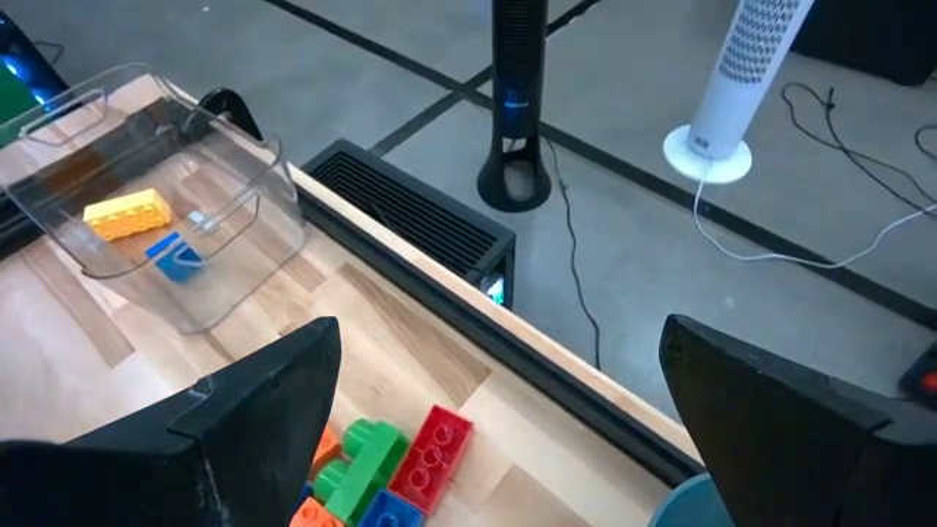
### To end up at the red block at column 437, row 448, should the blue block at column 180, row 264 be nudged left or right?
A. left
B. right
B

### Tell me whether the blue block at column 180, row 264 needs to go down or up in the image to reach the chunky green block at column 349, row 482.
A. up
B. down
B

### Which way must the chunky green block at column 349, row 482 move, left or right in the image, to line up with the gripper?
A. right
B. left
A

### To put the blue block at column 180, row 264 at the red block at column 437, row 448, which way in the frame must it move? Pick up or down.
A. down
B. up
A

